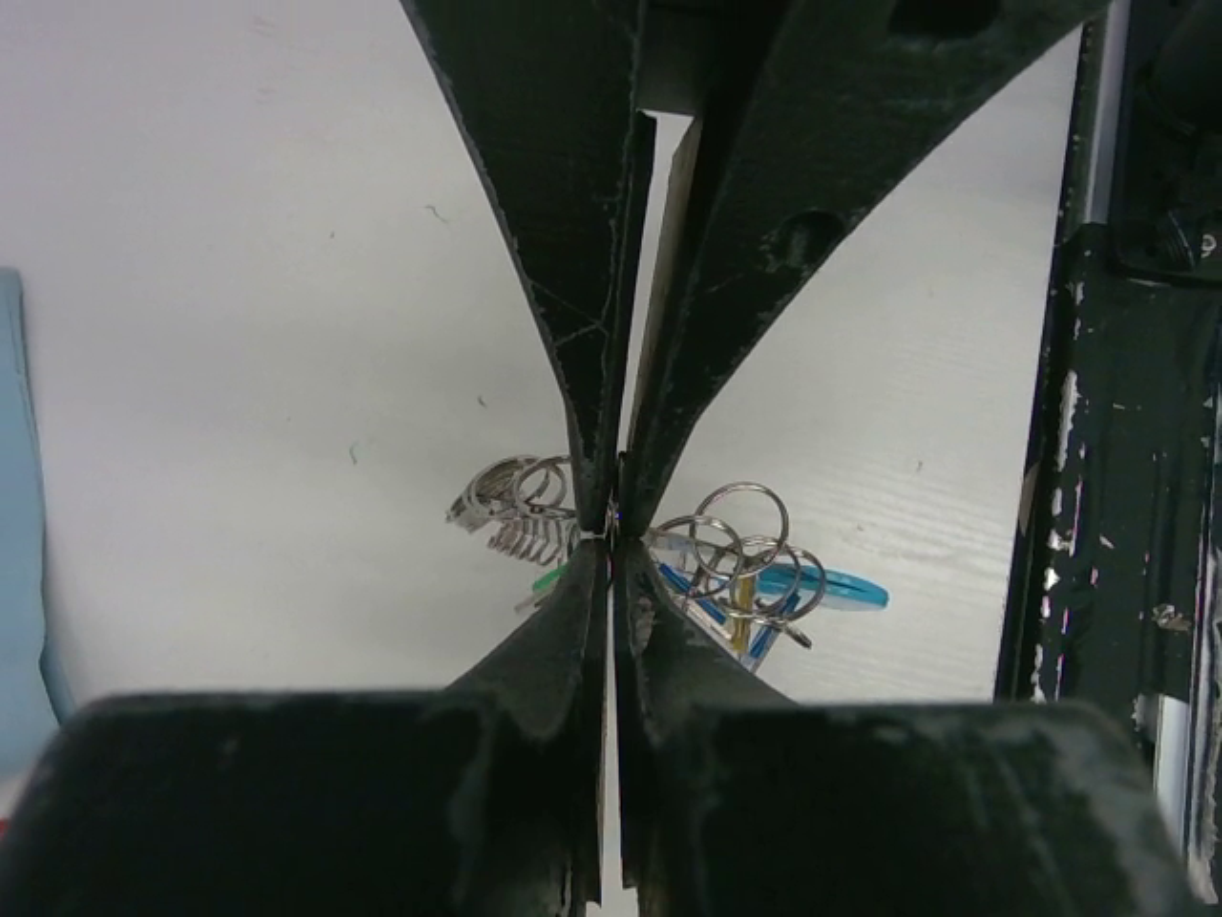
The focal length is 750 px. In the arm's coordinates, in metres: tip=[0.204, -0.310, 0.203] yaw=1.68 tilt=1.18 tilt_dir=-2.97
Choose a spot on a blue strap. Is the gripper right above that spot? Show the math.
Blue strap: pixel (20, 564)
Spot straight below the gripper: (677, 623)
Error right in the image ≈ -0.312 m
Error up in the image ≈ 0.030 m
Image right, in the arm's axes = (cos(yaw), sin(yaw)) = (cos(1.68), sin(1.68)) = (-0.109, 0.994)
Image up, in the arm's axes = (-sin(yaw), cos(yaw)) = (-0.994, -0.109)
Move = error right · image right + error up · image up = -0.312 · (-0.109, 0.994) + 0.030 · (-0.994, -0.109) = (0.004, -0.313) m
Target = tip + move = (0.204, -0.310) + (0.004, -0.313) = (0.208, -0.623) m
Distance to move = √(0.004² + (-0.313)²) = 0.313 m
Lined up (within 0.02 m)? 0.313 ≥ 0.02, so no
